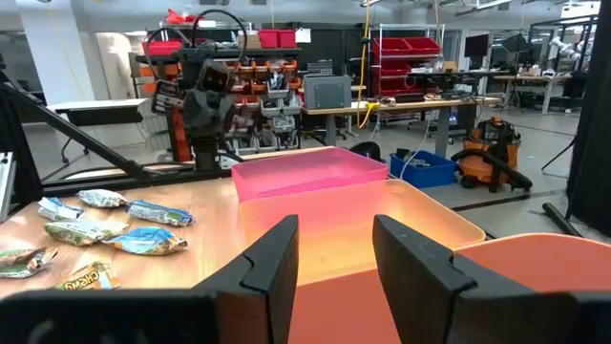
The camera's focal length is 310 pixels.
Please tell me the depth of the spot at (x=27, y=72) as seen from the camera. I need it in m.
4.03 m

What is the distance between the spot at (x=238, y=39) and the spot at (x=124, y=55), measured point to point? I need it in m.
3.12 m

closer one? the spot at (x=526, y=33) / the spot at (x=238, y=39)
the spot at (x=238, y=39)

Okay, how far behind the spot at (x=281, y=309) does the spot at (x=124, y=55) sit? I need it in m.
4.30 m

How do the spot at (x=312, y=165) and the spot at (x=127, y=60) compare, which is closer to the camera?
the spot at (x=312, y=165)

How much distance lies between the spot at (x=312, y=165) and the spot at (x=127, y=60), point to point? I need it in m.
4.80 m

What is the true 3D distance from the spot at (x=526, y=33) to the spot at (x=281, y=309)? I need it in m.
6.66 m

